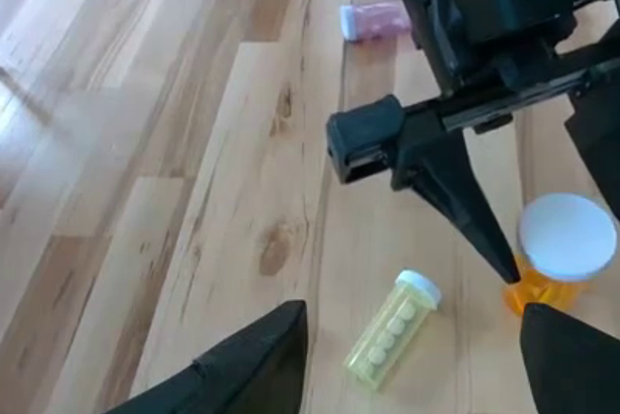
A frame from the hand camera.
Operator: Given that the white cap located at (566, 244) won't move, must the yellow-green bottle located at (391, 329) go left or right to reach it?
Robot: Right
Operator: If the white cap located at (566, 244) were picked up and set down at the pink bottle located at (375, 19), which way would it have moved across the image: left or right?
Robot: Left
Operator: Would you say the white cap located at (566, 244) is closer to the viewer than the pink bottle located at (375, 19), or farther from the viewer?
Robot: Closer
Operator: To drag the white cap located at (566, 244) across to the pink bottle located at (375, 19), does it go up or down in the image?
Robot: Up
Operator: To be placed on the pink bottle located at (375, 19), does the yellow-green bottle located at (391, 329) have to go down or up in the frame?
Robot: Up
